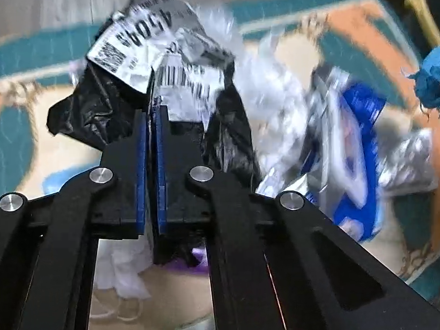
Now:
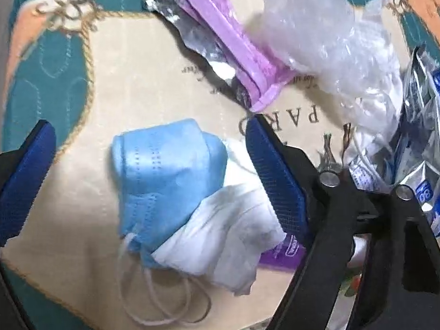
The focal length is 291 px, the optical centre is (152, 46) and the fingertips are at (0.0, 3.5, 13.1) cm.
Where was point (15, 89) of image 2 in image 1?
out of view
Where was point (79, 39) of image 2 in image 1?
[26, 111]
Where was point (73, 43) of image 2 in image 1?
[22, 114]
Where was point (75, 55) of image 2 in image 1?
[24, 123]
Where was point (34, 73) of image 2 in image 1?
out of view
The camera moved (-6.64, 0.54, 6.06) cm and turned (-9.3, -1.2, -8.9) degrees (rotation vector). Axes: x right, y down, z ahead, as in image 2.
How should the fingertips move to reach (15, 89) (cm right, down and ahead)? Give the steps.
Same point in image 1: out of view, so can't triangulate
Depth ~ 17.4 cm
Right of the camera ~ -9.0 cm
Down from the camera ~ 2.8 cm
From the fingertips = (right, down, depth) - fingertips = (-9.0, 2.8, 17.4) - (0.0, 3.5, 13.1) = (-9.0, -0.7, 4.3) cm
Between the fingers? no
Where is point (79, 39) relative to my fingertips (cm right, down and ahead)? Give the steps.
Same point in image 1: (26, 111)
Lens distortion: too large to triangulate
Depth ~ 19.2 cm
Right of the camera = (x - centre x) * depth / focal length = (79 - 152) * 19.2 / 291 = -4.8 cm
Down from the camera = (y - centre y) * depth / focal length = (39 - 46) * 19.2 / 291 = -0.5 cm
From the fingertips = (right, down, depth) - fingertips = (-4.8, -0.5, 19.2) - (0.0, 3.5, 13.1) = (-4.8, -4.0, 6.1) cm
Between the fingers? no
